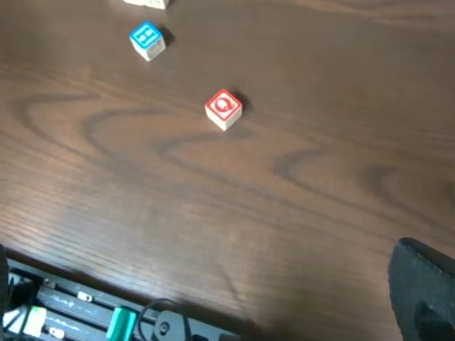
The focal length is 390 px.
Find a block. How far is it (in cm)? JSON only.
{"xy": [225, 105], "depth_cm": 43.5}
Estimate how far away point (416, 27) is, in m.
0.471
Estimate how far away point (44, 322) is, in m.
0.392
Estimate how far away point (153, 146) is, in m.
0.460
